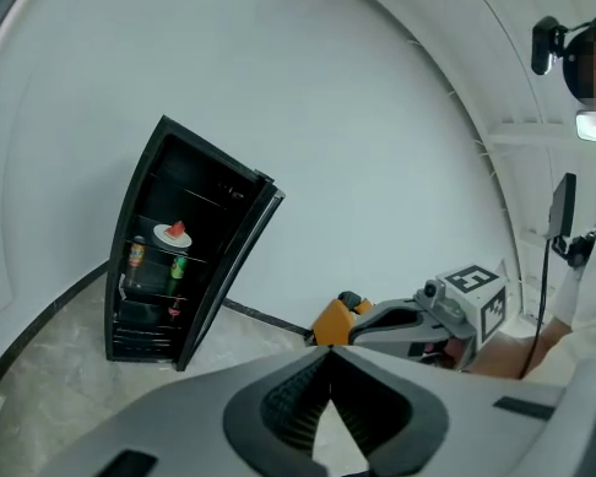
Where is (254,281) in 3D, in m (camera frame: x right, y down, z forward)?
(-0.348, 0.334, 1.438)

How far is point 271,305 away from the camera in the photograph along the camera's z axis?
1532 millimetres

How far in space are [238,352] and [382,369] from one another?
1.363 metres

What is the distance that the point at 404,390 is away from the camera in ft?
0.156

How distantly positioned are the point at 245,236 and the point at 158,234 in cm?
33.5

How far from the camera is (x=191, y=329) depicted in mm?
733

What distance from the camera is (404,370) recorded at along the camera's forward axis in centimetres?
6.0

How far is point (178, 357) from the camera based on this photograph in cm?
77.6

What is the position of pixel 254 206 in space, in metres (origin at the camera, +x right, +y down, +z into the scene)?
(-0.151, -0.110, 0.643)

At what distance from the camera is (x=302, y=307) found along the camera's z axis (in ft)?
5.142

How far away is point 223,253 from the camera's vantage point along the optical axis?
0.675 m

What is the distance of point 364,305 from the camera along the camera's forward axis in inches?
60.61

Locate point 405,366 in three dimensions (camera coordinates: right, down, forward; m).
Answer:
(0.046, 0.057, 0.062)

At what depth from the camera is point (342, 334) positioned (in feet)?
4.397

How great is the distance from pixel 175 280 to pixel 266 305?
87.2 cm
